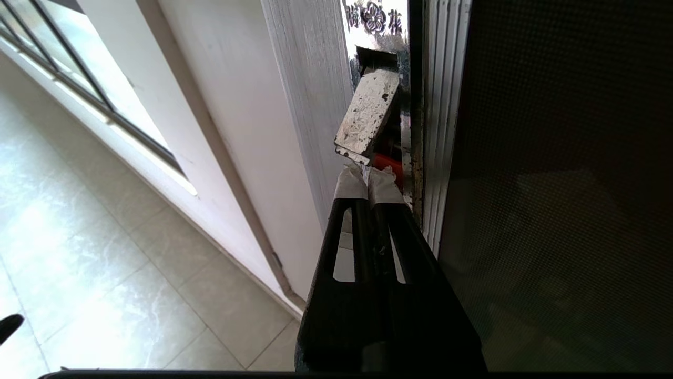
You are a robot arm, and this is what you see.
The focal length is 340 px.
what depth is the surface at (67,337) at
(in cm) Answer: 170.3 centimetres
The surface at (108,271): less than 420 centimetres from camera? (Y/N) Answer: Y
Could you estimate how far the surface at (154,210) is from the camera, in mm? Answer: 2163 millimetres
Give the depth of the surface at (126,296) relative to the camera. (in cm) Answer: 177.6 centimetres
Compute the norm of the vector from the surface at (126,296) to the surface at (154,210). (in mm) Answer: 582 millimetres
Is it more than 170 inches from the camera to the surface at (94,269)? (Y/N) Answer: N
